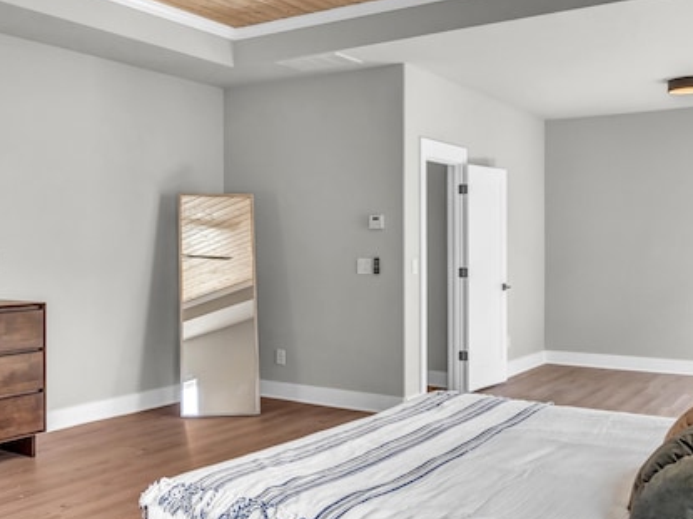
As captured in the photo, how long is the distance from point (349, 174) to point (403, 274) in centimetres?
88

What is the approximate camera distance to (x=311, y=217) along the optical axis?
628 centimetres

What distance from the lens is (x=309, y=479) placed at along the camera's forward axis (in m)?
2.21

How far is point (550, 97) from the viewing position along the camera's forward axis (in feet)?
23.6

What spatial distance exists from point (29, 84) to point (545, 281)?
5.55m

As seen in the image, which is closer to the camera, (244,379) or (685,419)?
(685,419)

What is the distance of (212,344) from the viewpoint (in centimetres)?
591

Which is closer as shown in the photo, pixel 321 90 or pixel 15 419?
pixel 15 419

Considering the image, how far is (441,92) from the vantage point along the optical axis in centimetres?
636

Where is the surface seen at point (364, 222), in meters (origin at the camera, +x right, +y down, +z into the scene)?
(0.13, -0.28, 6.03)

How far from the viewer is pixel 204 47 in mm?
5613

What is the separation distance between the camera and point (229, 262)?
6029 millimetres

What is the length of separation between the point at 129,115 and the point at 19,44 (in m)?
0.99

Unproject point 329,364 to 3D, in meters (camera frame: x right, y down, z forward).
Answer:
(-0.13, 0.82, 6.19)

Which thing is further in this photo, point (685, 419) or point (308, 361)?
point (308, 361)

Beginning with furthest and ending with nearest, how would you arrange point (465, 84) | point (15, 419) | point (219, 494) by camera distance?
point (465, 84)
point (15, 419)
point (219, 494)

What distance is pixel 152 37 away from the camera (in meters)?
5.18

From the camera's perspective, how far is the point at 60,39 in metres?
5.00

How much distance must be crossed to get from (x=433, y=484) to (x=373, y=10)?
150 inches

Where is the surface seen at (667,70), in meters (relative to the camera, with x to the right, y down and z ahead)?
(2.39, -1.41, 6.18)

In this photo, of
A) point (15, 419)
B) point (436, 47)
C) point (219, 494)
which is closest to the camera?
point (219, 494)

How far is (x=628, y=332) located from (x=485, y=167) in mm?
2527

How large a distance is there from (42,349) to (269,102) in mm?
2849
